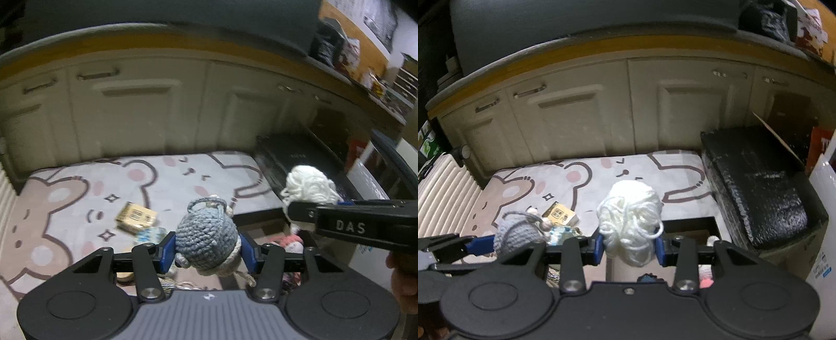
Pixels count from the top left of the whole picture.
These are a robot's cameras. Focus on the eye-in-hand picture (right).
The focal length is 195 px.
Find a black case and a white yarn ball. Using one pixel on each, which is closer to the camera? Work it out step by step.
Black case: pixel (758, 188), depth ~ 35.8 cm
White yarn ball: pixel (631, 217), depth ~ 12.1 cm
Comparison: 12.1 < 35.8
Closer: white yarn ball
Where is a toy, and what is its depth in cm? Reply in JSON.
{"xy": [519, 234], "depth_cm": 15.4}
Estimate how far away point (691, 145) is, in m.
0.584
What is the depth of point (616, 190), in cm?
14.0
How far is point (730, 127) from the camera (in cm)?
53.0
